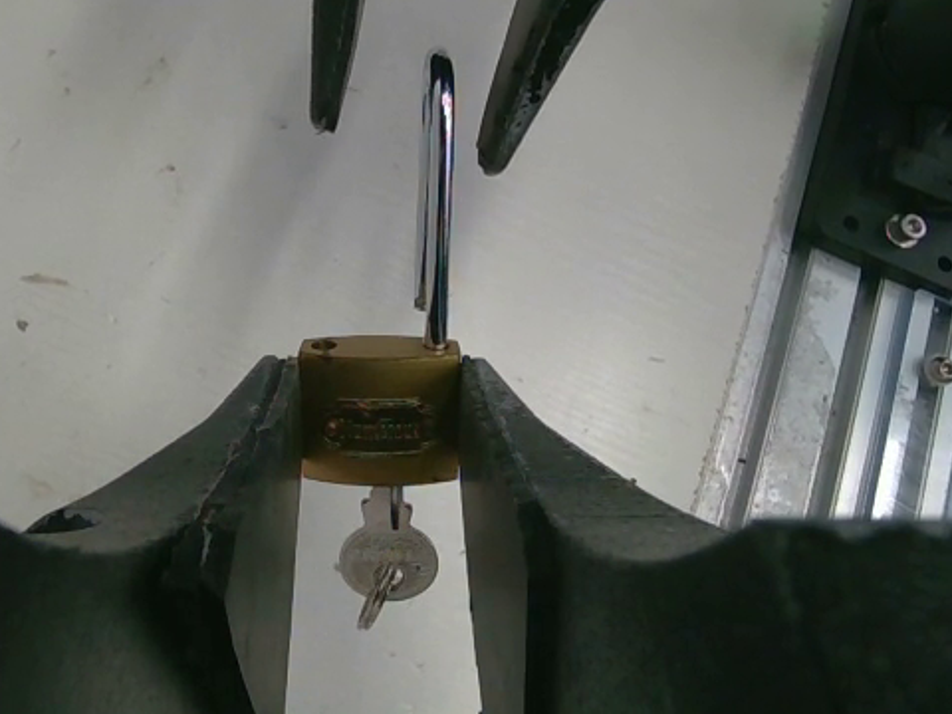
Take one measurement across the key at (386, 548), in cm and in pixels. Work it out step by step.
True size ≈ 1.8 cm
Edge pixels: (342, 574), (416, 531)
Apparent size = √((416 - 342)² + (574 - 531)²) = 86 px
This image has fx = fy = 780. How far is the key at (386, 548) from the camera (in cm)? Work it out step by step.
Distance = focal length × true size / apparent size = 780 × 1.8 / 86 = 16.3 cm
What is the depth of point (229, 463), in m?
0.093
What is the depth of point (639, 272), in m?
0.285
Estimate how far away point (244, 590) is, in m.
0.089
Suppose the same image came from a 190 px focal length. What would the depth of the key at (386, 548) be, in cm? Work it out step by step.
Distance = focal length × true size / apparent size = 190 × 1.8 / 86 = 4.0 cm
